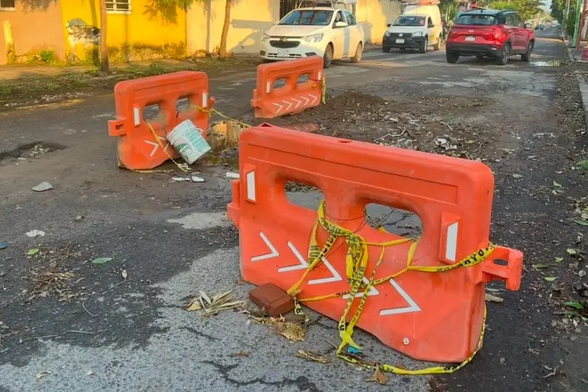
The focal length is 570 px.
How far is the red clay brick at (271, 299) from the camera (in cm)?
354.2
